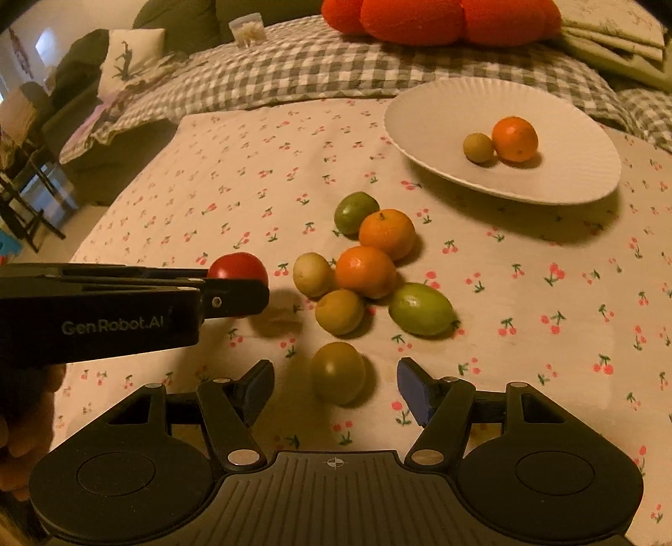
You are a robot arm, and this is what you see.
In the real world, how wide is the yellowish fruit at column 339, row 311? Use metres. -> approximately 0.027 metres
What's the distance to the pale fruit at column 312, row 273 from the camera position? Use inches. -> approximately 7.5 inches
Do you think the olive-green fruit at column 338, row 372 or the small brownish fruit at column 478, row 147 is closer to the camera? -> the olive-green fruit
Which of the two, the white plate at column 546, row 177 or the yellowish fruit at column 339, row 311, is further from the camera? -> the white plate
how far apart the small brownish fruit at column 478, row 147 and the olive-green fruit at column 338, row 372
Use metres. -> approximately 0.206 metres
